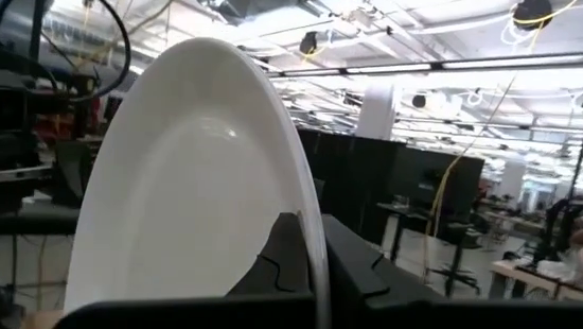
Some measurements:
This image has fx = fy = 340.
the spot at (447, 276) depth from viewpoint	2.9 m.
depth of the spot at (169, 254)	0.2 m.
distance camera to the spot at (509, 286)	2.2 m.
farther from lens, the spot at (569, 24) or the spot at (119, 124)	The spot at (569, 24).
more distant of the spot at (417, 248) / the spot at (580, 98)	The spot at (580, 98).
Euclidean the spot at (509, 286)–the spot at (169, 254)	2.6 m.
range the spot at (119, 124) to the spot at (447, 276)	3.1 m.
